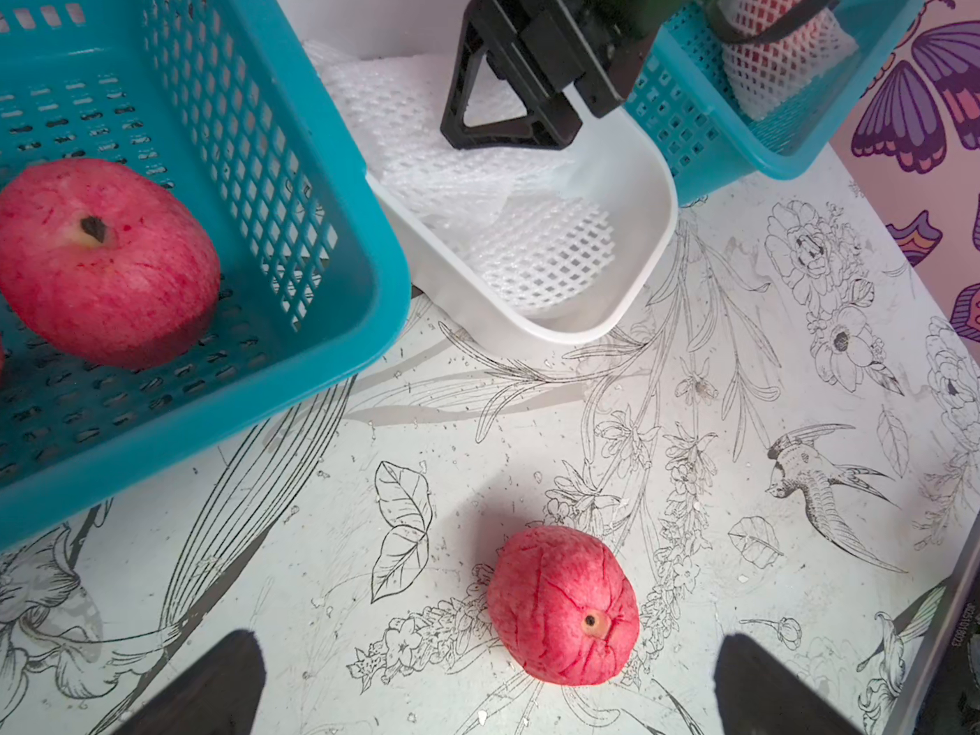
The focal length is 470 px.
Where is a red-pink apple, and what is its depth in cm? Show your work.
Position in the image: (563, 606)
Edge pixels: (488, 606), (636, 606)
Span in the image = 636 - 488 = 148 px
Physical span ~ 7.0 cm
Depth = focal length * physical span / span in the image = 470 * 7.0 / 148 = 22.2 cm
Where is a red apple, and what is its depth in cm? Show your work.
Position in the image: (107, 266)
Edge pixels: (55, 346), (148, 180)
Span in the image = sqrt((148 - 55)**2 + (346 - 180)**2) = 190 px
Physical span ~ 6.7 cm
Depth = focal length * physical span / span in the image = 470 * 6.7 / 190 = 16.6 cm
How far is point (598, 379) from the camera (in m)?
0.32
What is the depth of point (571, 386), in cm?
30.8
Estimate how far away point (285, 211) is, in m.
0.20
